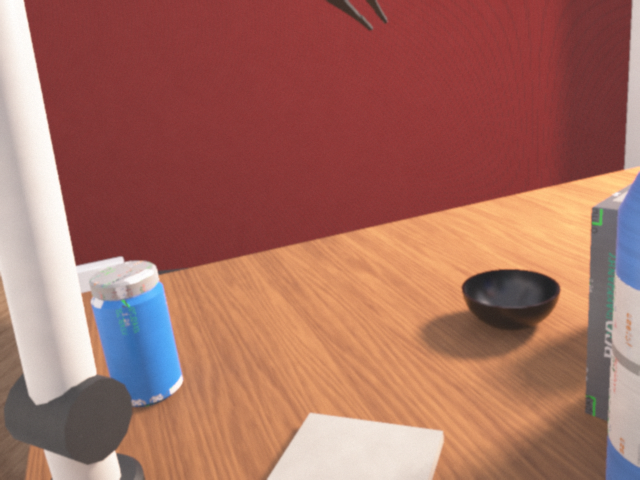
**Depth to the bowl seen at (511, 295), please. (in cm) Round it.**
~66 centimeters

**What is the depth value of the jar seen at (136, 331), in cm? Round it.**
~53 centimeters

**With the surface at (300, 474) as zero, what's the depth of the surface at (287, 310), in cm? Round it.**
~28 centimeters

